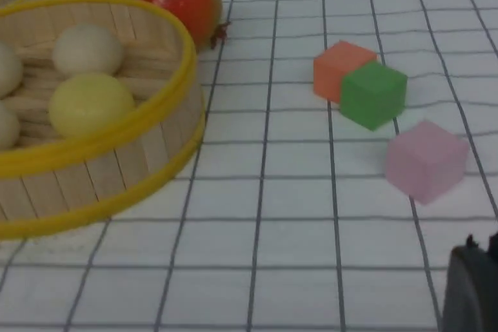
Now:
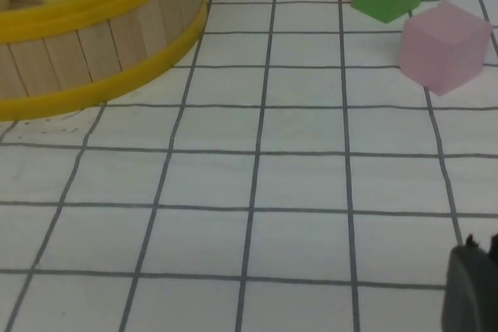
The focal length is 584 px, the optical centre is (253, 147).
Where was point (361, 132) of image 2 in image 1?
[352, 246]
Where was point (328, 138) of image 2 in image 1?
[321, 252]
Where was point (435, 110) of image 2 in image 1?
[420, 221]
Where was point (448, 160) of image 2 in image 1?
[433, 273]
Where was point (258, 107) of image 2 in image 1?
[254, 221]
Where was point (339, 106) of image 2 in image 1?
[330, 218]
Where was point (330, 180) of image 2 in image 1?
[323, 297]
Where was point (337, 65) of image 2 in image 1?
[327, 175]
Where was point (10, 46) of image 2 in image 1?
[22, 175]
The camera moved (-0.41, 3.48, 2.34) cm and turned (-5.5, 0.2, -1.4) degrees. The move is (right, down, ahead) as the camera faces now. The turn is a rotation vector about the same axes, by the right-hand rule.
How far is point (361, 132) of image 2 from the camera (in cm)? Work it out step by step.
Same point in image 1: (352, 246)
Lens distortion: small
Corrected for the turn = (352, 246) rotated by (5.5, -0.2, 1.4) degrees = (347, 191)
Shift in y = 191 − 132 = 59 px
Pixels from centre = 191 − 147 = 44 px
Depth = (focal length × move down − pixels from centre × move ahead) / shift = (584 × 3.48 − 44 × 2.34) / 59 = (2032.32 − 102.96) / 59 = 1929.36 / 59 = 32.7 cm
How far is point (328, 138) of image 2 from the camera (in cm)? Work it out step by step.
Same point in image 1: (321, 252)
Lens distortion: small
Corrected for the turn = (321, 252) rotated by (5.5, -0.2, 1.4) degrees = (316, 196)
Shift in y = 196 − 138 = 58 px
Pixels from centre = 196 − 147 = 49 px
Depth = (focal length × move down − pixels from centre × move ahead) / shift = (584 × 3.48 − 49 × 2.34) / 58 = (2032.32 − 114.66) / 58 = 1917.66 / 58 = 33.1 cm
